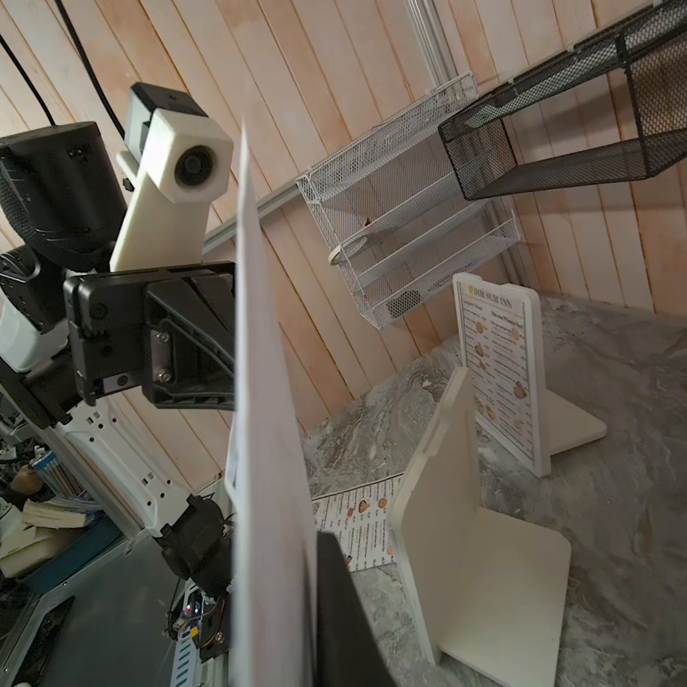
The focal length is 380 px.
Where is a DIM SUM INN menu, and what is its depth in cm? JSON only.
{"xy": [497, 311], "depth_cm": 47.0}
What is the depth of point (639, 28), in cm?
36.1
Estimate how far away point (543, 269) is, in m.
0.808
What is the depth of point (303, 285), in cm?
82.7
